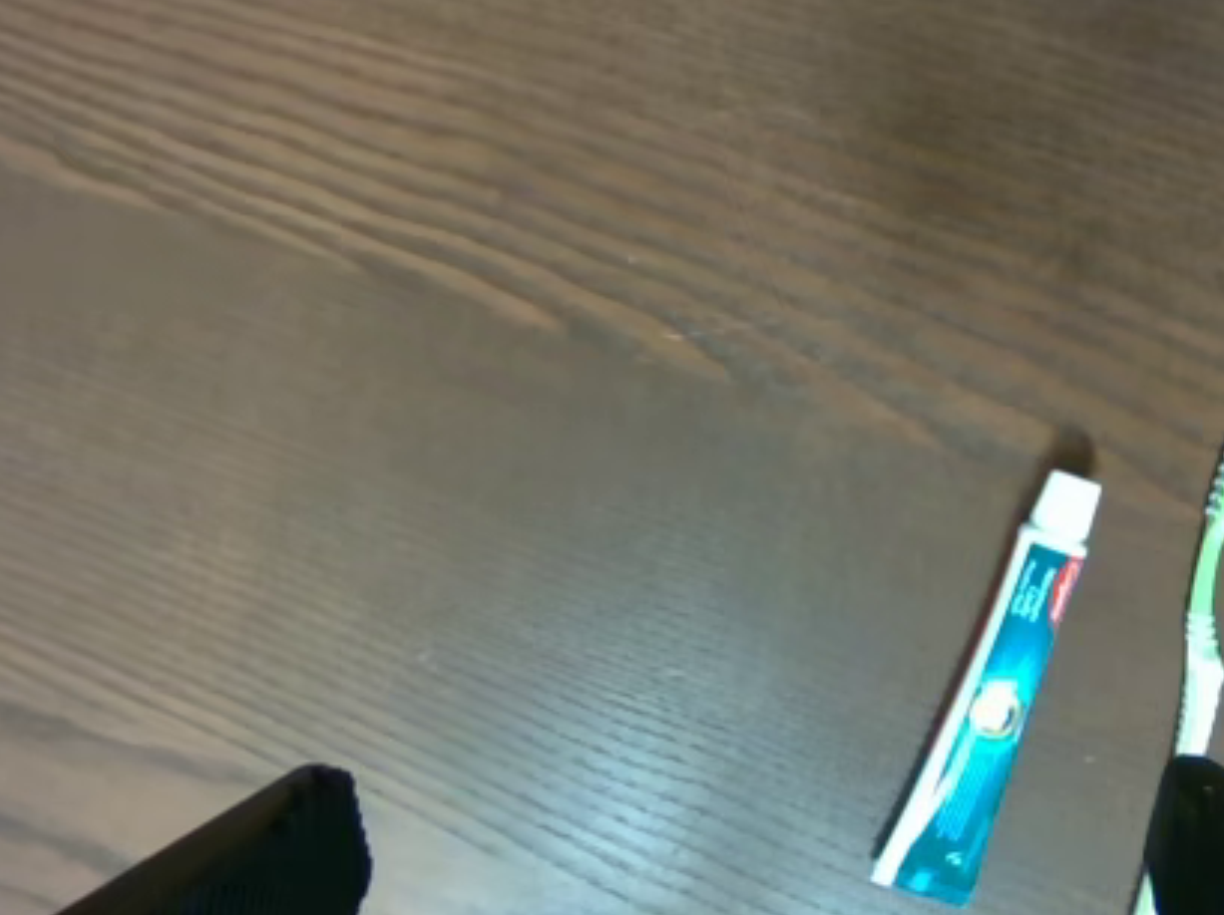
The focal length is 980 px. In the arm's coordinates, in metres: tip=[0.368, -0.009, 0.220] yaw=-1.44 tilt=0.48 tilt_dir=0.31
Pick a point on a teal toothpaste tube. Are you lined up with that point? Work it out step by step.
Teal toothpaste tube: at (941, 829)
Spot straight below the gripper: (790, 583)
Offset right in the picture ≈ 0.049 m
Offset up in the picture ≈ -0.076 m
Picture right, in the arm's axes = (cos(yaw), sin(yaw)) = (cos(-1.44), sin(-1.44)) = (0.130, -0.991)
Picture up, in the arm's axes = (-sin(yaw), cos(yaw)) = (0.991, 0.130)
Move = offset right × picture right + offset up × picture up = 0.049 × (0.130, -0.991) + (-0.076) × (0.991, 0.130) = (-0.069, -0.058) m
Goal = tip + move = (0.368, -0.009) + (-0.069, -0.058) = (0.299, -0.067) m
Distance to move = √((-0.069)² + (-0.058)²) = 0.090 m
Lined up (within 0.02 m)? 0.090 ≥ 0.02, so no
